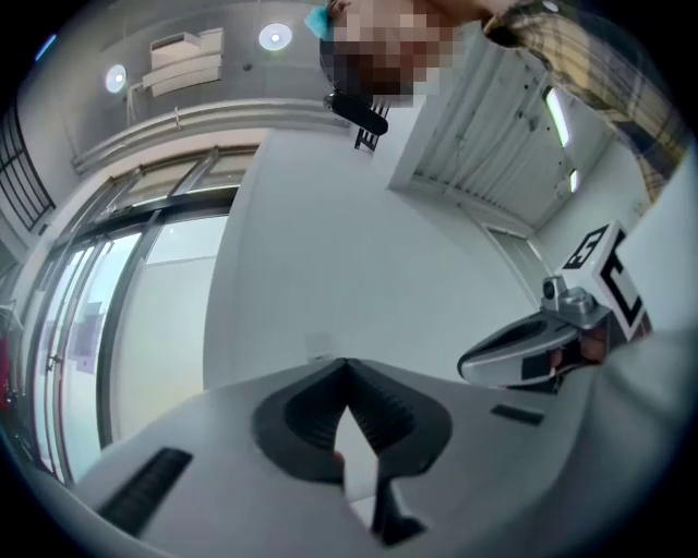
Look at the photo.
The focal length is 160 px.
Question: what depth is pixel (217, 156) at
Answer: It's 202.5 centimetres away.

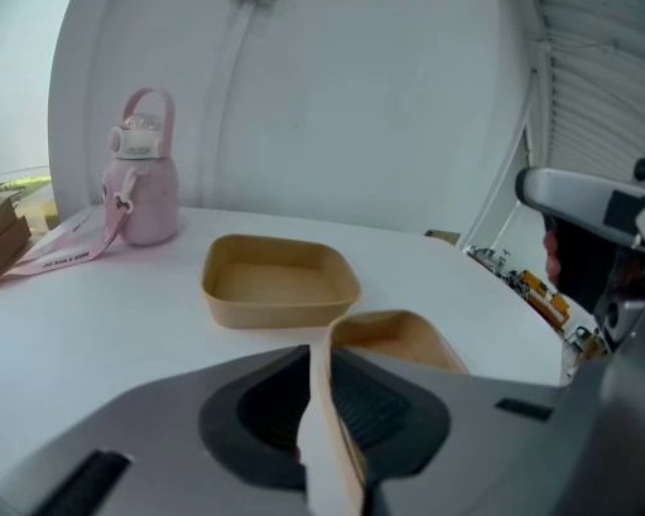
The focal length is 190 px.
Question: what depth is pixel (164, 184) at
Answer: It's 19.7 centimetres away.

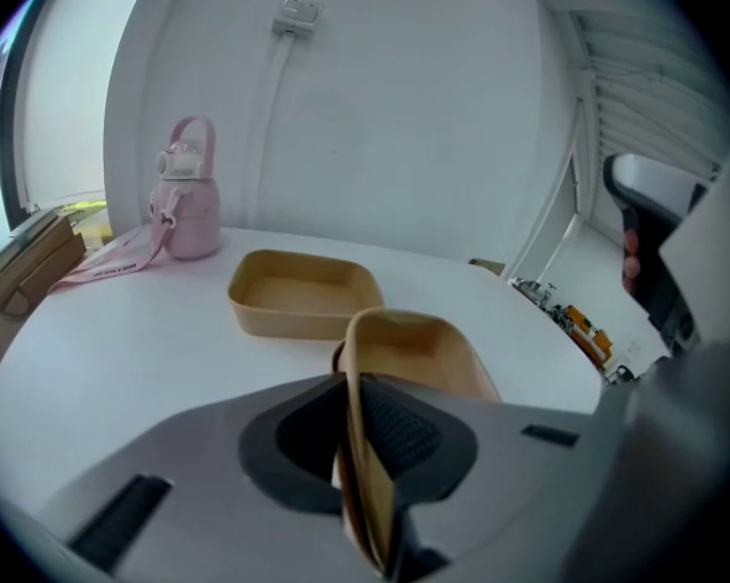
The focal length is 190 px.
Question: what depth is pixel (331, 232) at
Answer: It's 51.4 centimetres away.

